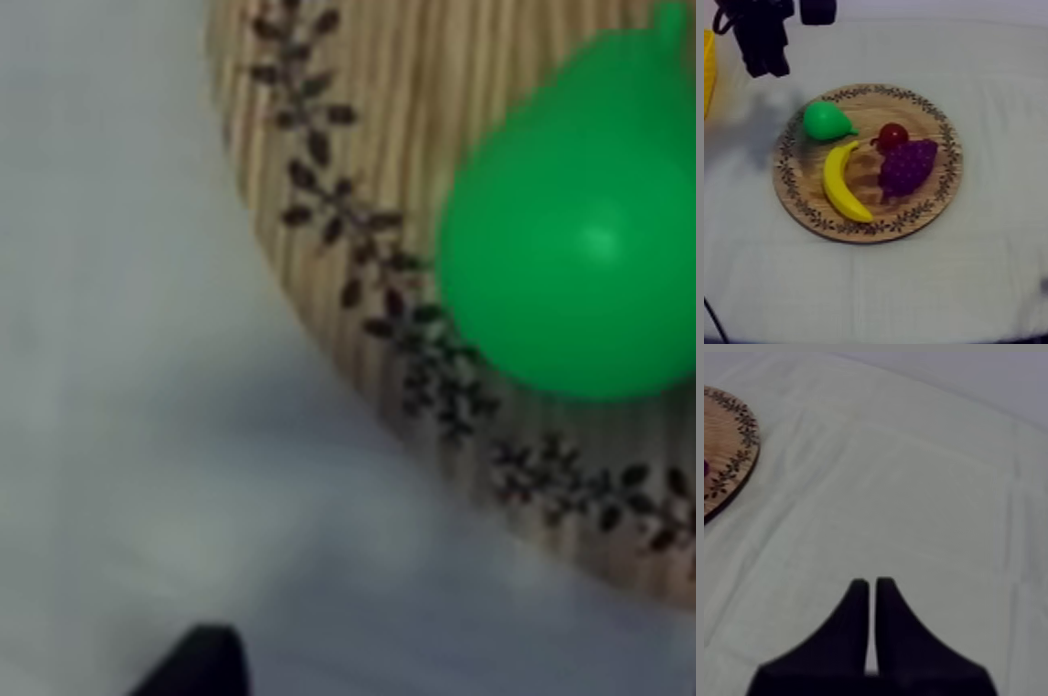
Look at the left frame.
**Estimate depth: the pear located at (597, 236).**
24.8 cm

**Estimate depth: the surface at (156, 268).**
34.0 cm

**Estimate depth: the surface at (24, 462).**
36.0 cm

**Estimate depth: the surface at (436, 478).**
31.7 cm

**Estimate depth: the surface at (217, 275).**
33.5 cm

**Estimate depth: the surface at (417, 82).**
30.6 cm

